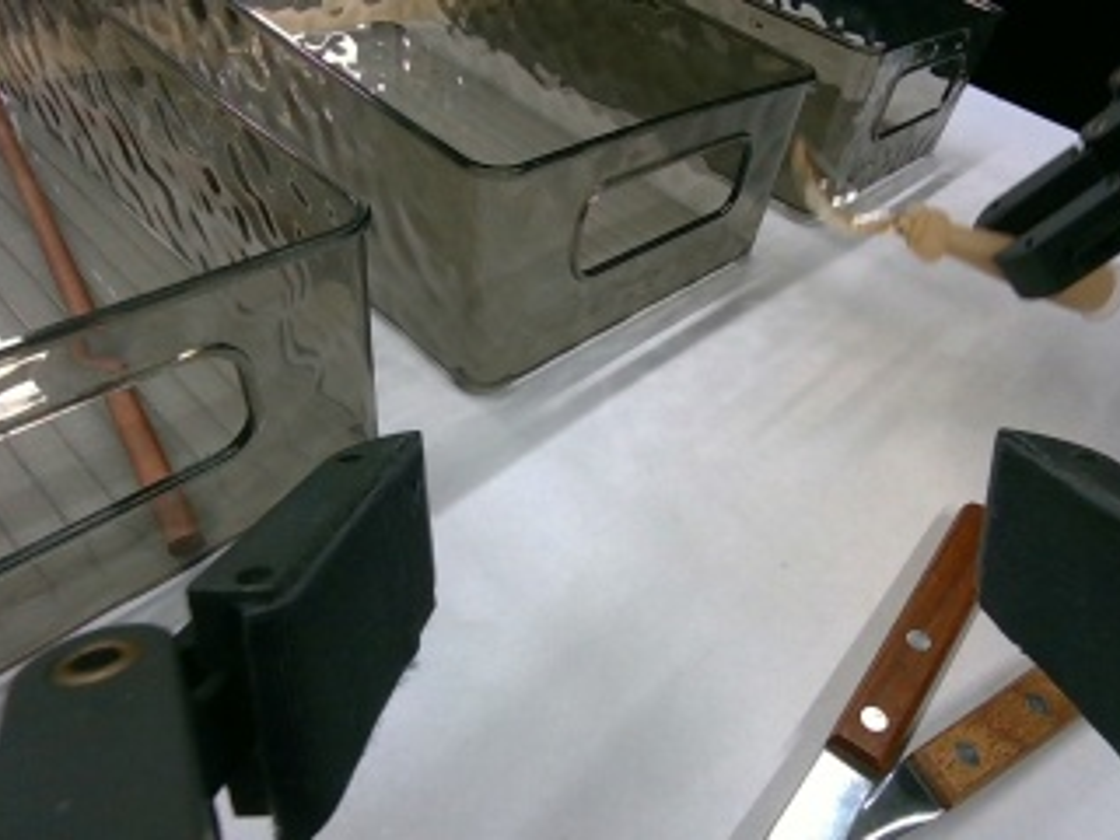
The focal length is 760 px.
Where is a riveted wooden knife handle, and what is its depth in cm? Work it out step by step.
Pixel: (880, 712)
Edges: (894, 625), (951, 653)
Apparent size = sqrt((951 - 894)^2 + (653 - 625)^2) = 64 px
Real size: about 1.5 cm
Distance = focal length * real size / apparent size = 760 * 1.5 / 64 = 17.8 cm
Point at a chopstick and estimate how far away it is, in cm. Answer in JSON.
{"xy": [176, 523], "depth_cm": 16.4}
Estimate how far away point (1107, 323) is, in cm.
33.7
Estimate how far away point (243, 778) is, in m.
0.07
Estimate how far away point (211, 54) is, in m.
0.24
